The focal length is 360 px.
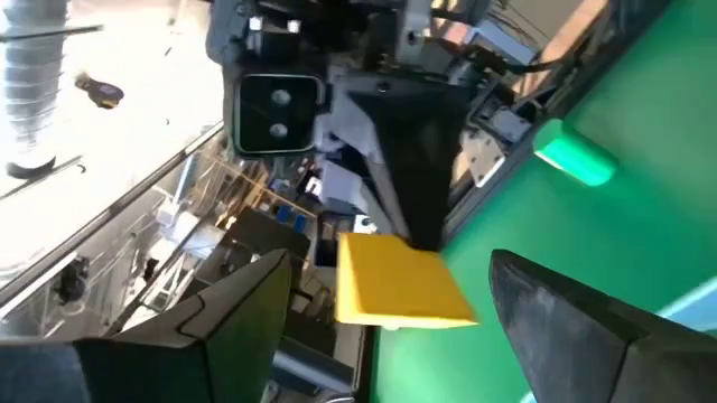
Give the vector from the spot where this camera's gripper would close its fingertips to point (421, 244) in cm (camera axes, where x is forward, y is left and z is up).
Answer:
(0.4, -0.9, 0.7)

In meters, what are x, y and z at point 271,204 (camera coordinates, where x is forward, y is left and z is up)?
(4.938, 1.212, 0.002)

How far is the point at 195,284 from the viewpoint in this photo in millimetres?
3878

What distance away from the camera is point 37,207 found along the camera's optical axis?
302.4 cm

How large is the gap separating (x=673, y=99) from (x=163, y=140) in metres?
4.708

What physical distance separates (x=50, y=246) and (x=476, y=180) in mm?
4210

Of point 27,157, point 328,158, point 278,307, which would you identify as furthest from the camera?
point 27,157

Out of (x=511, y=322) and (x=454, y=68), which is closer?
(x=511, y=322)

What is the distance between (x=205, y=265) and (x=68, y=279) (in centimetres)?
133.2

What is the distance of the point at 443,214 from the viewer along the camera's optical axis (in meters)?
0.123

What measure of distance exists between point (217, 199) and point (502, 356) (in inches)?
191.78

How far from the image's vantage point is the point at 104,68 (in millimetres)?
3055

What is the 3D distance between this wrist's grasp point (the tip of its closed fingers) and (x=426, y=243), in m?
0.013

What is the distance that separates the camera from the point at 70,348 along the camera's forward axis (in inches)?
1.38

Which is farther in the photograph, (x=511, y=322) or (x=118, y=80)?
(x=118, y=80)

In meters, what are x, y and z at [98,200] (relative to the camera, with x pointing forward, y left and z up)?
(3.665, 2.680, 0.035)

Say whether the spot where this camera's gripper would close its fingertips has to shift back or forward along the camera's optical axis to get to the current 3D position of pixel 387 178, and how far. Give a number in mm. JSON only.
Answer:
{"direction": "forward", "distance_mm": 19}

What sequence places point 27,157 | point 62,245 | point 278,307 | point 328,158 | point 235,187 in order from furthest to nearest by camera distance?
point 235,187 → point 62,245 → point 27,157 → point 328,158 → point 278,307

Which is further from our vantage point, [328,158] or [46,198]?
[46,198]

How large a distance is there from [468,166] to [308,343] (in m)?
3.047

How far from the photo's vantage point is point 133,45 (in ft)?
10.512

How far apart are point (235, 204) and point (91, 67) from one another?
88.26 inches

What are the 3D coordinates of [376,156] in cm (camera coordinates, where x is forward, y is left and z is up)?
(13.6, -0.6, 1.8)

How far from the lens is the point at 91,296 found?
13.210ft

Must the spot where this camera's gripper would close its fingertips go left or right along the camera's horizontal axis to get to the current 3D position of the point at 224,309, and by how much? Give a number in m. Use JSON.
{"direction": "left", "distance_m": 0.036}

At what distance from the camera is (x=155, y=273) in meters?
4.368

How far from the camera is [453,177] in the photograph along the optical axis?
136 millimetres
